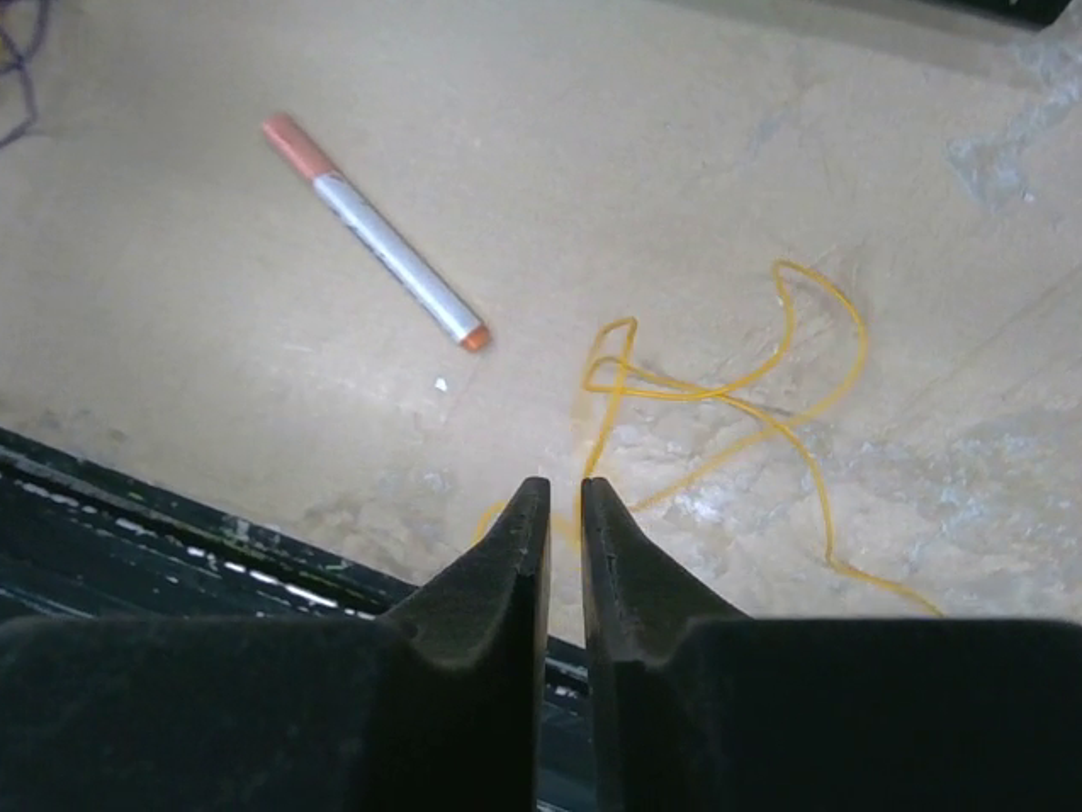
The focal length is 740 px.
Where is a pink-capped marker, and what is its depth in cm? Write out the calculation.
Pixel: (456, 318)
Opposite edges: (269, 119), (483, 347)
Span in pixels = sqrt((483 - 269)^2 + (347 - 119)^2) = 313 px
Real span: about 12.4 cm
Depth = focal length * real span / span in pixels = 740 * 12.4 / 313 = 29.3 cm
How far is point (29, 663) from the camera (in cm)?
3.3
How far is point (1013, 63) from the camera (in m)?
0.259
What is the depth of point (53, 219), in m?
0.325
